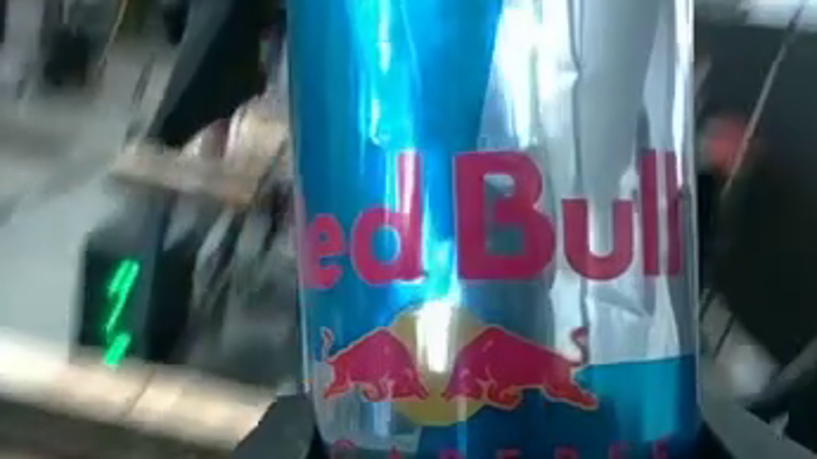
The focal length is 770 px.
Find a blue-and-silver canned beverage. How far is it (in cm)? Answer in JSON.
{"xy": [484, 299], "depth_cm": 7.8}
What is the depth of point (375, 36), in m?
0.082
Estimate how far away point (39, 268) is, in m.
3.092
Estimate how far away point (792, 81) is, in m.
3.868
